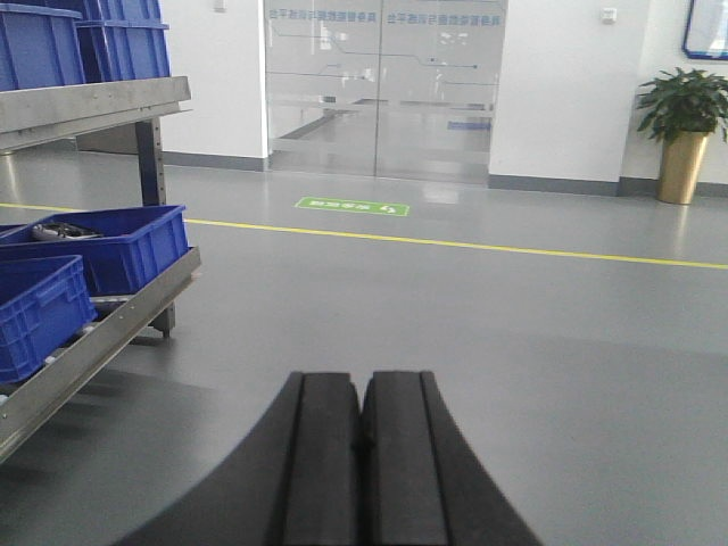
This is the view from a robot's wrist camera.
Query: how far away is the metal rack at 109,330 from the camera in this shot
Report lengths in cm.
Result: Roughly 138.5 centimeters.
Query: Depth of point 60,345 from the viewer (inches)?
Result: Close to 49.7 inches.
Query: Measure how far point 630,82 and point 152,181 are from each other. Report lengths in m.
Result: Looks like 3.517 meters.
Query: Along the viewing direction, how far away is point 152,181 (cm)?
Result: Somewhere near 189.4 centimeters.
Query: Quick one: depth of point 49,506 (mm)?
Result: About 1294 millimeters.
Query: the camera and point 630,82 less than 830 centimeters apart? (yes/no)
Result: Yes.
